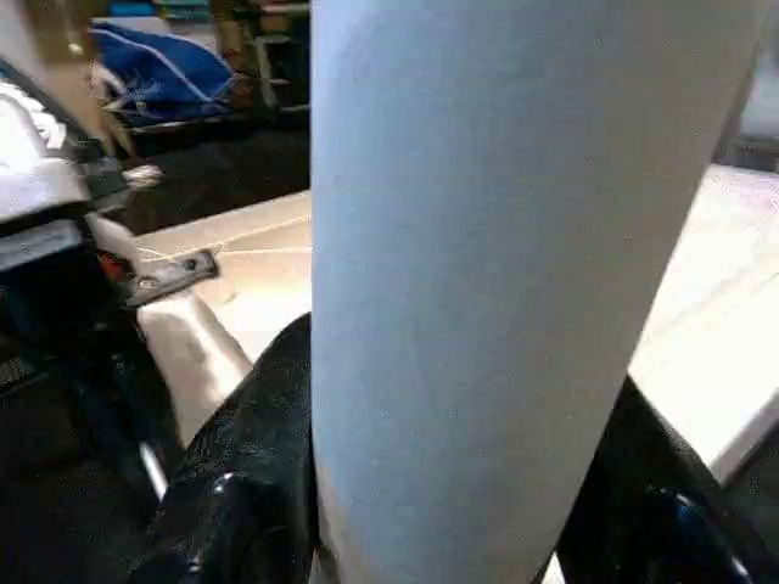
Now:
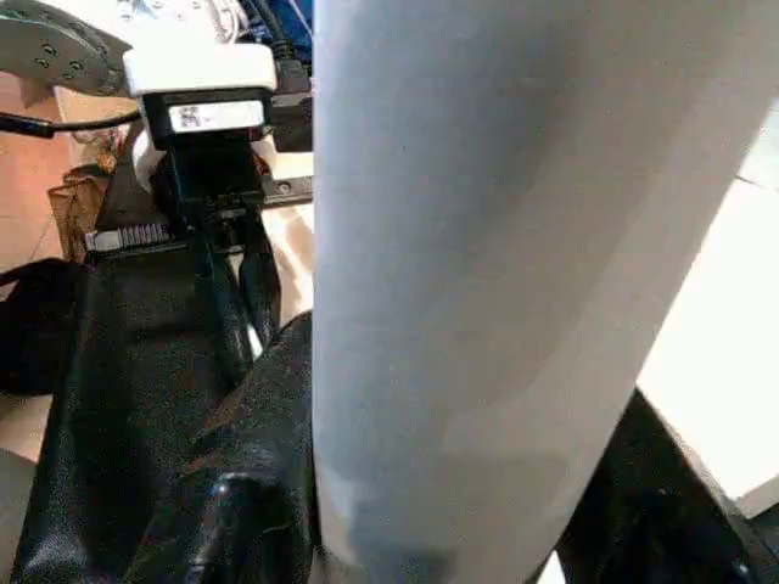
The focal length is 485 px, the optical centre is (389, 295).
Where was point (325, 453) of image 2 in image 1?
moved
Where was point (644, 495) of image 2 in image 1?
on the gripper
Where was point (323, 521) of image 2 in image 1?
moved
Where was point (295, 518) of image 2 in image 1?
on the gripper
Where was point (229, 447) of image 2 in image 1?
on the gripper
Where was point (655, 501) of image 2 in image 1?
on the gripper
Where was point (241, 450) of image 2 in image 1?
on the gripper
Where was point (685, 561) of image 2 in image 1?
on the gripper
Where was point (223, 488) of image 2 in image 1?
on the gripper
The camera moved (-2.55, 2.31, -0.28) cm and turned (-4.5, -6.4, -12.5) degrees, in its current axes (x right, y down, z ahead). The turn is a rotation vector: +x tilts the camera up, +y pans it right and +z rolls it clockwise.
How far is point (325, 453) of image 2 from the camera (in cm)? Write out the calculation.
Match in image 1: it moved, so can't triangulate
Depth ≈ 6.8 cm
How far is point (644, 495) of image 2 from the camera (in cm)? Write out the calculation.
Match in image 1: it moves with the camera, so can't triangulate
Depth ≈ 6.1 cm
